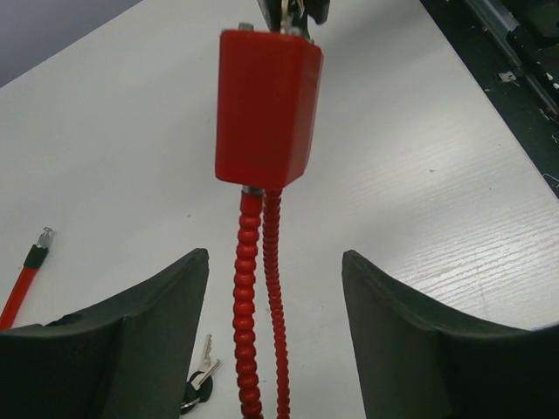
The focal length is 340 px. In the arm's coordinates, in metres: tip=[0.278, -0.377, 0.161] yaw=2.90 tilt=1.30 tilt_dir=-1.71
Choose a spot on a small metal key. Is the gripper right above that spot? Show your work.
Small metal key: at (198, 388)
Spot straight below the gripper: (336, 302)
Offset right in the picture ≈ -0.119 m
Offset up in the picture ≈ -0.065 m
Picture right, in the arm's axes = (cos(yaw), sin(yaw)) = (cos(2.90), sin(2.90)) = (-0.971, 0.239)
Picture up, in the arm's axes = (-sin(yaw), cos(yaw)) = (-0.239, -0.971)
Move = offset right × picture right + offset up × picture up = -0.119 × (-0.971, 0.239) + (-0.065) × (-0.239, -0.971) = (0.131, 0.035) m
New position = tip + move = (0.278, -0.377) + (0.131, 0.035) = (0.409, -0.342) m
Length of the move = √(0.131² + 0.035²) = 0.136 m
Lined up (within 0.02 m)? 0.136 ≥ 0.02, so no
